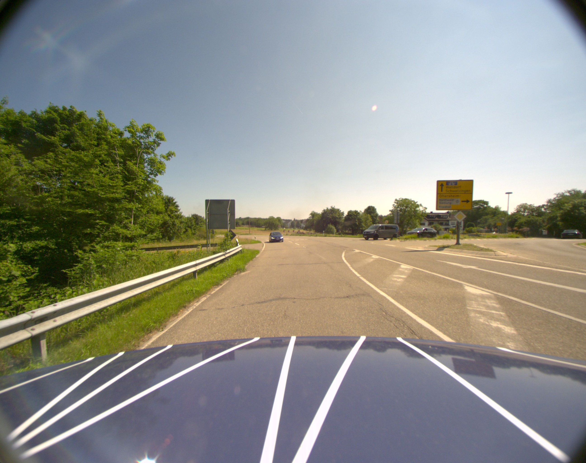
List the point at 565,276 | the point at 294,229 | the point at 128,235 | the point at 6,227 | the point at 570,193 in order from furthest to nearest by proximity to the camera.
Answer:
1. the point at 570,193
2. the point at 294,229
3. the point at 128,235
4. the point at 6,227
5. the point at 565,276

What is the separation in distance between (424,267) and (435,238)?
1840 cm

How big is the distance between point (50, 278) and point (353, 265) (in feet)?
46.7

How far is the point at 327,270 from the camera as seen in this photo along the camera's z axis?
321 inches

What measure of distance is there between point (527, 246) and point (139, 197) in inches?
1019

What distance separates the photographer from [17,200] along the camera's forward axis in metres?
7.31

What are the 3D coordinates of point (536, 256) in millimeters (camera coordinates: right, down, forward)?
(11628, 1070, 9878)

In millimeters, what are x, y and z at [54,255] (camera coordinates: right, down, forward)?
(-11122, 984, 9548)

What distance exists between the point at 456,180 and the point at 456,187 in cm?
42

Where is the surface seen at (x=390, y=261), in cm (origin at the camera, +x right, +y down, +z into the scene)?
(451, 129, 961)

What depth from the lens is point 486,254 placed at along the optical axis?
10.1 metres

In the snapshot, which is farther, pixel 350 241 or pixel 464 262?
pixel 350 241

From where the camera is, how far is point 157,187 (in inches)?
487

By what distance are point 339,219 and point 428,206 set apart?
30240 millimetres

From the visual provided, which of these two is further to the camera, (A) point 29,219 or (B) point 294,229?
(B) point 294,229

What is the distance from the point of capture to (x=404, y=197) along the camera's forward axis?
5977 cm

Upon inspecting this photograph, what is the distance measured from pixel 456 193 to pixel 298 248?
40.3 feet

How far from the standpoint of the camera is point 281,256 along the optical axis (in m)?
14.0

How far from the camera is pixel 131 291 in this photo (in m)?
3.75

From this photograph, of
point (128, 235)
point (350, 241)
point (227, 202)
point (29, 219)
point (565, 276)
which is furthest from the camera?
point (350, 241)

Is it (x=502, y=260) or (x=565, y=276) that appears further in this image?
(x=502, y=260)

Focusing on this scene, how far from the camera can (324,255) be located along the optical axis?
498 inches

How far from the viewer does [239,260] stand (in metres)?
11.0
